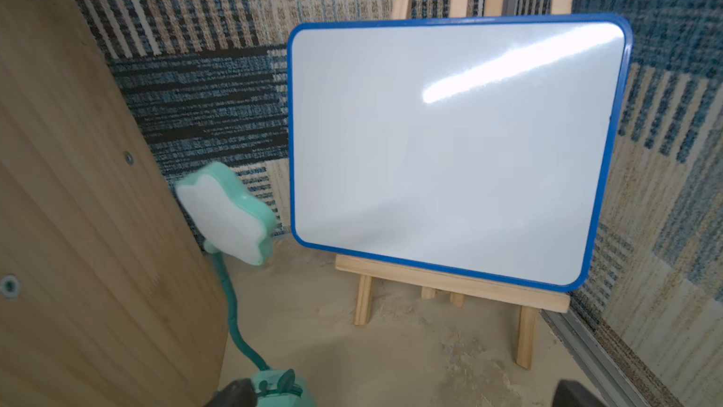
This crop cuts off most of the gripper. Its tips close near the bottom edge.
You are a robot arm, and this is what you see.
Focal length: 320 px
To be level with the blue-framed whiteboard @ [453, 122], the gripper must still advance 227 millimetres.
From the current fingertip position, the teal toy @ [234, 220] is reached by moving 71 millimetres to the left, 29 millimetres up and 56 millimetres forward.
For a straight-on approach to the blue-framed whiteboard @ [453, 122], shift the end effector 43 millimetres to the right and 35 millimetres up.
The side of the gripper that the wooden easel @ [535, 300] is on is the right.
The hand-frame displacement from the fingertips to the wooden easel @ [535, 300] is 119 millimetres to the right, 103 millimetres down and 168 millimetres forward.
